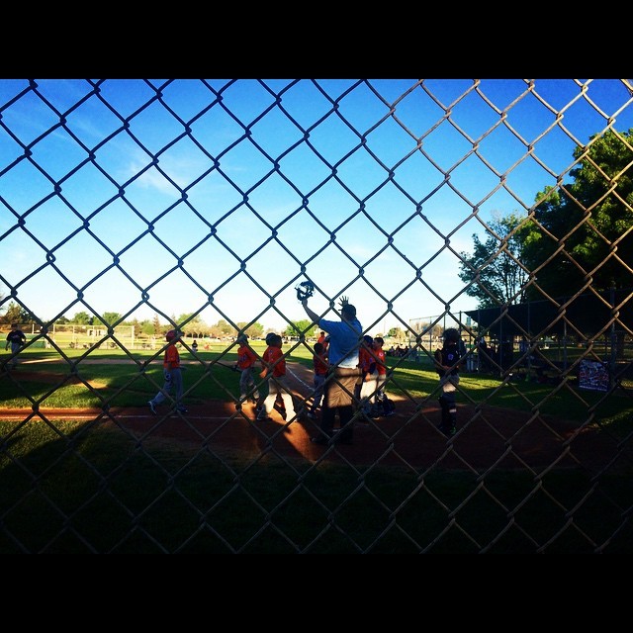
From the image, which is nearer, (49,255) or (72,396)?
(49,255)

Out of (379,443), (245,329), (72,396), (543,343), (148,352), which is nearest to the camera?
(245,329)

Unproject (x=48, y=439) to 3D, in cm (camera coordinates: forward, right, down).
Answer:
(647, -420, 193)

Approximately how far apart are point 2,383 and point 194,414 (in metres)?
9.35

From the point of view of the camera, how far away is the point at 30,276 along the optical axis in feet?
3.95

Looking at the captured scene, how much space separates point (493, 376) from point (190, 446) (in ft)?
58.1

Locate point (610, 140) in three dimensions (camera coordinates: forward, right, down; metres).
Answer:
(10.52, 7.50, -4.47)

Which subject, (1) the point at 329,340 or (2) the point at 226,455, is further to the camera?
(2) the point at 226,455

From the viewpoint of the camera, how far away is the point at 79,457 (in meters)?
1.37

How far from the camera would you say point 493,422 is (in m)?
9.16

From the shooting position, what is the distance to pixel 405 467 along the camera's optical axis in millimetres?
5793

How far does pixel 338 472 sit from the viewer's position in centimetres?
522

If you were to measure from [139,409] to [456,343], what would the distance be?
7595 mm

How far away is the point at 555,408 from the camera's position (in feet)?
35.2

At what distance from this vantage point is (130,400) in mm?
11438

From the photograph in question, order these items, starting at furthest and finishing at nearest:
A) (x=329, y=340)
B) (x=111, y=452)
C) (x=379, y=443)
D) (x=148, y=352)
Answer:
(x=148, y=352) > (x=379, y=443) > (x=111, y=452) > (x=329, y=340)

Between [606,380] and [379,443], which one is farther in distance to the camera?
[606,380]

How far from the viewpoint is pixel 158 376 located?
19359 mm

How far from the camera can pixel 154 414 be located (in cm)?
959

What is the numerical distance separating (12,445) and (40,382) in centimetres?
1111

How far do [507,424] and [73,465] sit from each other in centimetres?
804

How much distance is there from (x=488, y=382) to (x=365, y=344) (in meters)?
17.4

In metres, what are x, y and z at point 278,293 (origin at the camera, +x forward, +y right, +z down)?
(1.34, -0.12, -0.08)
